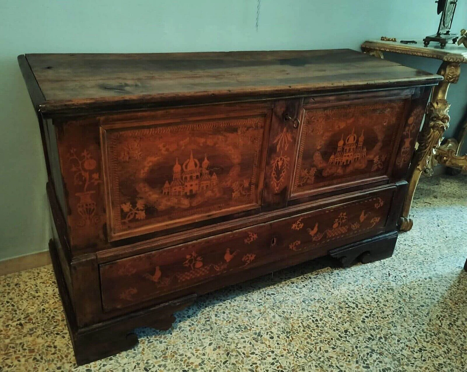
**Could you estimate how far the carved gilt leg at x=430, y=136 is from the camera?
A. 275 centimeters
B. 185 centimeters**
A

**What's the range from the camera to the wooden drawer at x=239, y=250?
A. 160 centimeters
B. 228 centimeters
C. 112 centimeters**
B

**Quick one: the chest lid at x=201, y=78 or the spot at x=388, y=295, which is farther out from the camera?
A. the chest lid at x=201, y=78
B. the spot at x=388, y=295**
B

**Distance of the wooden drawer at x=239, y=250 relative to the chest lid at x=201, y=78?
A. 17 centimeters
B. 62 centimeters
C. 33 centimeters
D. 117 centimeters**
B

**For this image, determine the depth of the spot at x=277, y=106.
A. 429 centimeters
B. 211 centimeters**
B

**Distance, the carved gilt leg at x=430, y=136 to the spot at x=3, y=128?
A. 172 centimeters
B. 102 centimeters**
A

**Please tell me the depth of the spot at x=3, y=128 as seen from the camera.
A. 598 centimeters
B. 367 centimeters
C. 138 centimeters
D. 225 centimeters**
D

